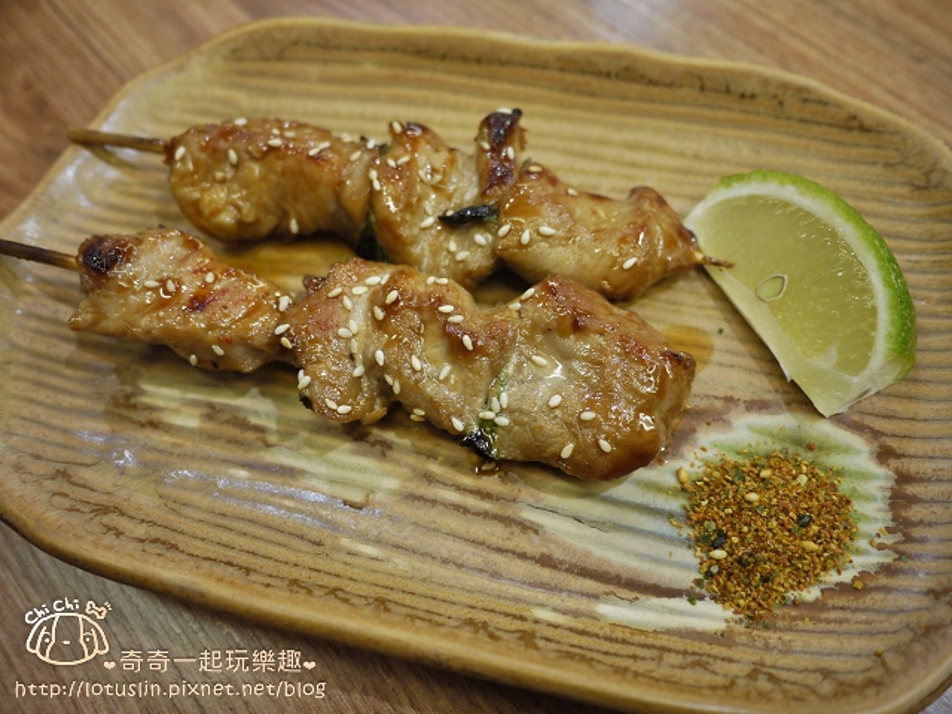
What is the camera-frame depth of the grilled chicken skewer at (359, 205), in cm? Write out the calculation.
Edges: (78, 142), (652, 189)
True size across the line of sight ≈ 15.2 cm
Size in the image = sqrt((652 - 78)^2 + (189 - 142)^2) = 576 px
Focal length ≈ 770 px
Depth = focal length * true size / size in the image = 770 * 15.2 / 576 = 20.3 cm
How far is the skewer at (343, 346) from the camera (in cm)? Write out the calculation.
Edges: (0, 251), (690, 390)
True size across the line of sight ≈ 16.6 cm
Size in the image = sqrt((690 - 0)^2 + (390 - 251)^2) = 704 px
Depth = focal length * true size / size in the image = 770 * 16.6 / 704 = 18.2 cm
